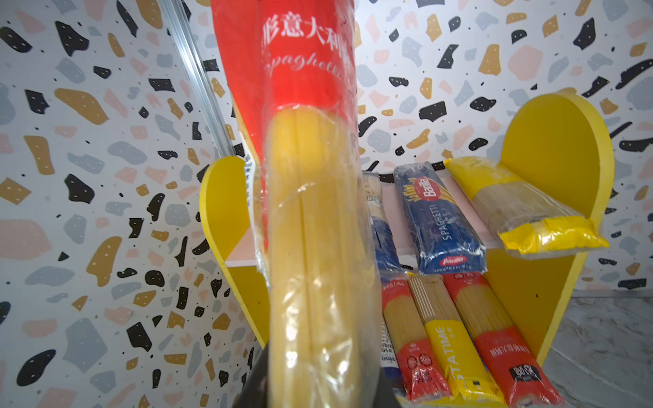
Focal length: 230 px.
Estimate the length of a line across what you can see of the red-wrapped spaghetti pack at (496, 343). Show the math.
True size: about 8.0 cm
Opposite edges: (480, 354), (518, 330)
Apparent size = sqrt((518 - 480)^2 + (354 - 330)^2) = 45 px
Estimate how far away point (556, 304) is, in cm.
32.2
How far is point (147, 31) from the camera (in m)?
0.469
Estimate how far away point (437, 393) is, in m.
0.373
